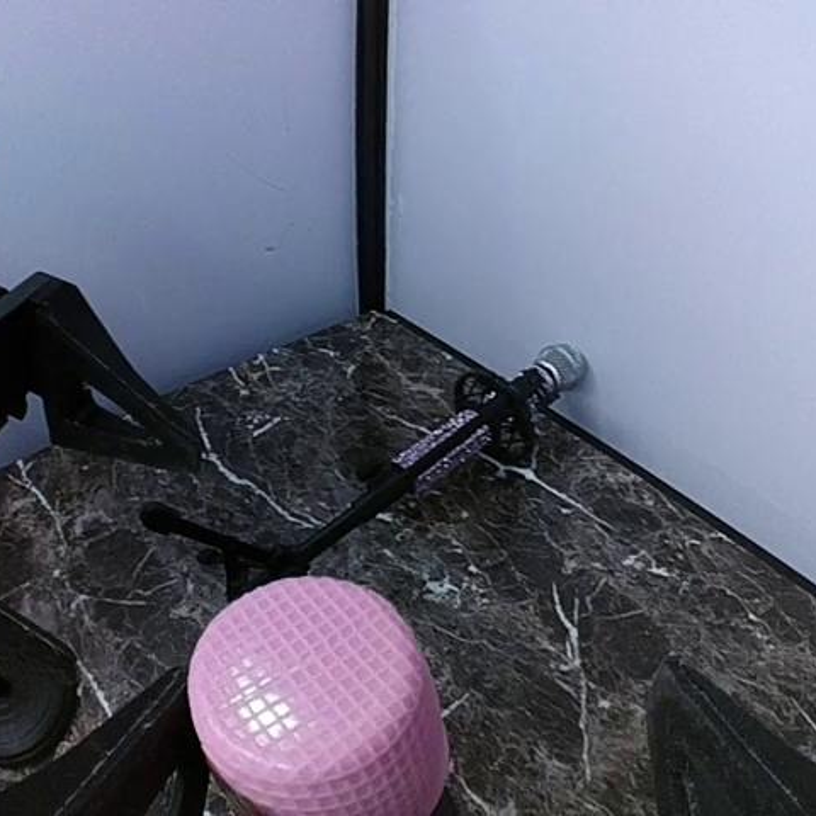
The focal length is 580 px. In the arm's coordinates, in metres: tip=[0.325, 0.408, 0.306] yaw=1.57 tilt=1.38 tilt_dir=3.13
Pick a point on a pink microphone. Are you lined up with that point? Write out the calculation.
Pink microphone: pixel (317, 718)
Where the gripper would land if it went straight down: (429, 705)
Error right in the picture ≈ -0.016 m
Error up in the picture ≈ -0.013 m
Picture right, in the arm's axes = (cos(yaw), sin(yaw)) = (cos(1.57), sin(1.57)) = (0.001, 1.000)
Picture up, in the arm's axes = (-sin(yaw), cos(yaw)) = (-1.000, 0.001)
Move = error right × picture right + error up × picture up = -0.016 × (0.001, 1.000) + (-0.013) × (-1.000, 0.001) = (0.013, -0.016) m
Goal = tip + move = (0.325, 0.408) + (0.013, -0.016) = (0.338, 0.392) m
Length of the move = √(0.013² + (-0.016)²) = 0.021 m
Lined up (within 0.02 m)? 0.021 ≥ 0.02, so no
